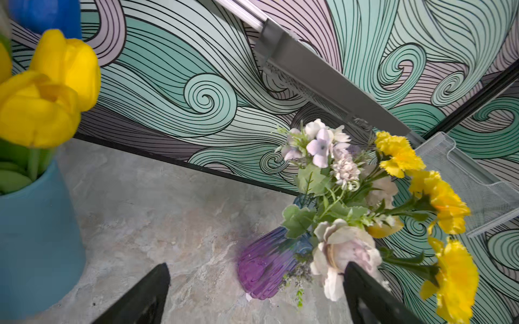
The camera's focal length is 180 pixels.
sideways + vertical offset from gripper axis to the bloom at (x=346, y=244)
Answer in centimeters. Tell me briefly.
Shift 8.0 cm to the right and 4.3 cm down.
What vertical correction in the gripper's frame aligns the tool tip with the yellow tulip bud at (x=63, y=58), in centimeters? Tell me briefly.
It's 9.3 cm up.
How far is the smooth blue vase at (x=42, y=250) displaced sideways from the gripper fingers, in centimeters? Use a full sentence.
Compared with the fingertips, the smooth blue vase at (x=42, y=250) sits off to the side by 20.8 cm to the left.
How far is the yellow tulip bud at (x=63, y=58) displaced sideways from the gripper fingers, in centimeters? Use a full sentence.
Compared with the fingertips, the yellow tulip bud at (x=63, y=58) sits off to the side by 12.1 cm to the left.
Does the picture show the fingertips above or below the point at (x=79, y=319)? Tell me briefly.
In the picture, the fingertips are above the point at (x=79, y=319).
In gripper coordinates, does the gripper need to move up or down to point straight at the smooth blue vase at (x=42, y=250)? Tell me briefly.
You'd move down.
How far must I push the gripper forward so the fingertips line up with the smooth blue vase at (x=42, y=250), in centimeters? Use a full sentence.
Counting only the direction the gripper points, the smooth blue vase at (x=42, y=250) is ahead of the jaw tips by 6.0 cm.
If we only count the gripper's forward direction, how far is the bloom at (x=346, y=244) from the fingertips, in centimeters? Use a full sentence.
The approach depth from the fingertips to the bloom at (x=346, y=244) is about 5.1 cm.
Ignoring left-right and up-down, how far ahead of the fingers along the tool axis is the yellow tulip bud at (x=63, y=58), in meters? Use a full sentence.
Depth-wise, along the approach, the yellow tulip bud at (x=63, y=58) lies in front of the fingers by 0.068 m.
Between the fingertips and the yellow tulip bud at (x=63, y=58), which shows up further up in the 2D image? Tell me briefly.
In the 2D image, the yellow tulip bud at (x=63, y=58) appears further up.
